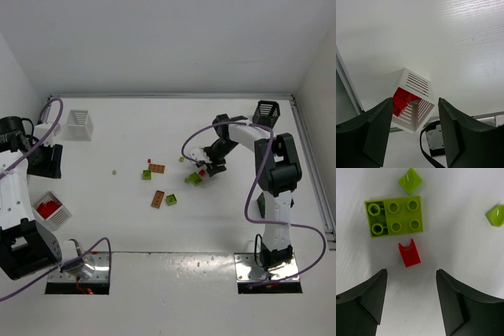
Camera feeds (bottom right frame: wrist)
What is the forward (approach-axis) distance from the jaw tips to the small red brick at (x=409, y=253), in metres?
0.006m
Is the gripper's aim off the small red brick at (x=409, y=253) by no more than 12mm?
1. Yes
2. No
2.
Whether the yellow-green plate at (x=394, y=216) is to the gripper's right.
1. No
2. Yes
1.
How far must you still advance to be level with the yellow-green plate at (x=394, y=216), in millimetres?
19mm
